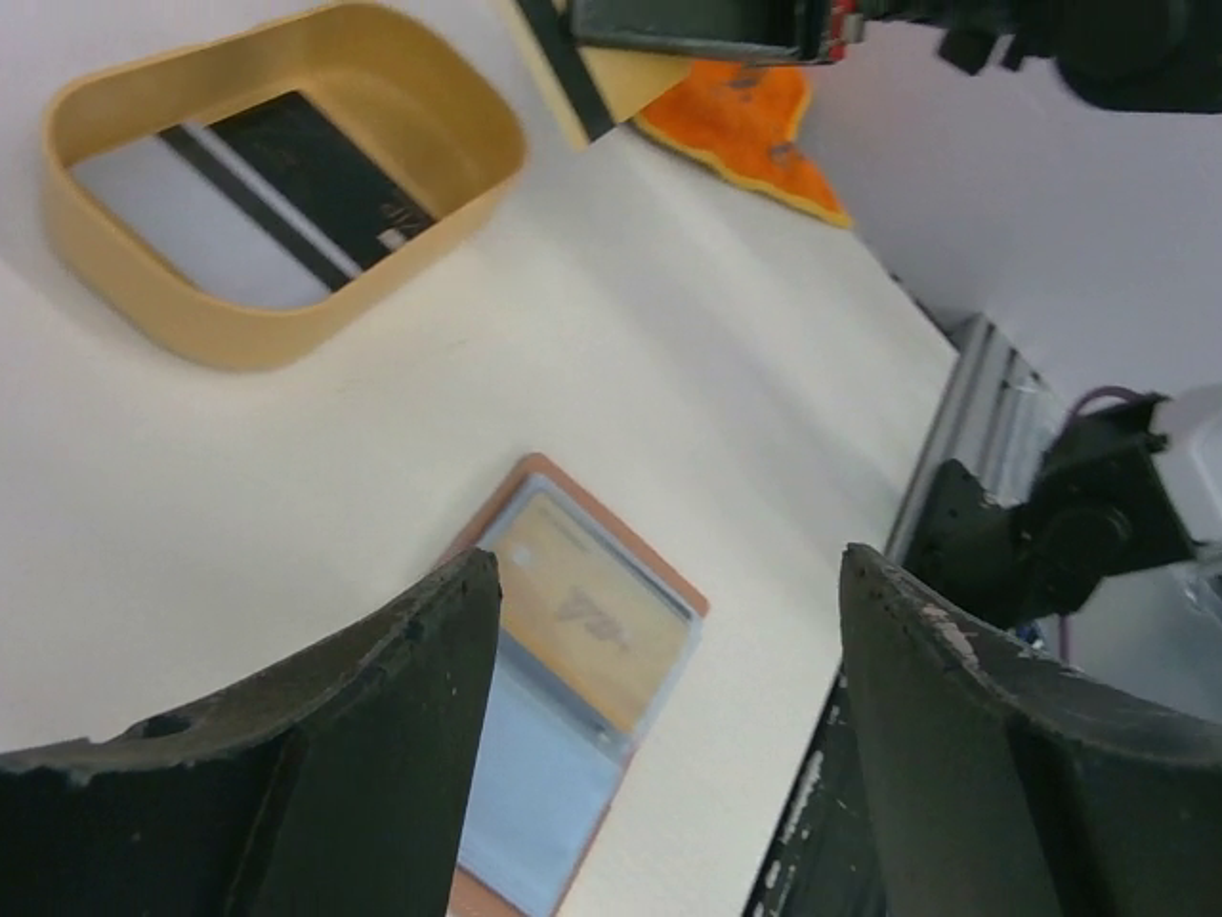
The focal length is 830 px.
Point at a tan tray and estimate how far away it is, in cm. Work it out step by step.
Position in the image: (352, 52)
Edges: (61, 256), (518, 123)
Apparent span = √((518 − 61)² + (256 − 123)²) = 476 px
Physical span ≈ 19.0 cm
Depth = focal length × physical span / apparent span = 830 × 19.0 / 476 = 33.1 cm
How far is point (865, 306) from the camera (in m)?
0.584
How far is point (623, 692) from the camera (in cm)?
31.4
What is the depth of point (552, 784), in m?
0.287
